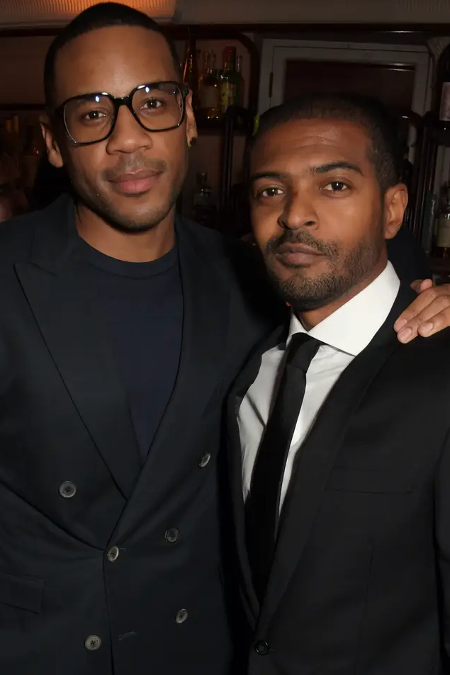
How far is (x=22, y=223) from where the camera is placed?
54.6 inches

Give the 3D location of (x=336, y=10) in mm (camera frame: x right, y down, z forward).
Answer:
(603, -1759, 3475)

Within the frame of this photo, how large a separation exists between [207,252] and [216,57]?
273cm

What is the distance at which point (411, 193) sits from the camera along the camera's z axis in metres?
3.34

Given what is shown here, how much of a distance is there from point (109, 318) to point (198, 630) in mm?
728

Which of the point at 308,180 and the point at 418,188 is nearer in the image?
the point at 308,180

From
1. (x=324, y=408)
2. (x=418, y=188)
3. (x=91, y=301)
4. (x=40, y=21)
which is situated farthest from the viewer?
(x=40, y=21)

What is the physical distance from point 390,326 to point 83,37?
83 cm

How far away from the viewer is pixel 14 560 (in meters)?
1.29

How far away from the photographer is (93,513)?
1.30 metres

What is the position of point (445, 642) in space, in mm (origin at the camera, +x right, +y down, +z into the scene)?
(349, 482, 1025)

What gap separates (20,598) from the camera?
129cm

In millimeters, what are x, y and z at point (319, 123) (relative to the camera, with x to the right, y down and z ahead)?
(176, -398, 1200)

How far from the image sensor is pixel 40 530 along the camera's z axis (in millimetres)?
1301

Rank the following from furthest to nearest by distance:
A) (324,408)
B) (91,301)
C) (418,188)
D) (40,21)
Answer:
(40,21)
(418,188)
(91,301)
(324,408)

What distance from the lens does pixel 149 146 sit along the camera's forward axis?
4.28ft

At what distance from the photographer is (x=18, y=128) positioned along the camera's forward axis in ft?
13.7

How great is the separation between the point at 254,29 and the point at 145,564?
3240mm

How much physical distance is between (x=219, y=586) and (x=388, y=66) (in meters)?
3.26

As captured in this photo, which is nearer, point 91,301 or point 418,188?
point 91,301

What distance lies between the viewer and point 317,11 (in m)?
3.51

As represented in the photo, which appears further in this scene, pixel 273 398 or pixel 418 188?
pixel 418 188

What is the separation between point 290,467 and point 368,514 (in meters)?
0.18
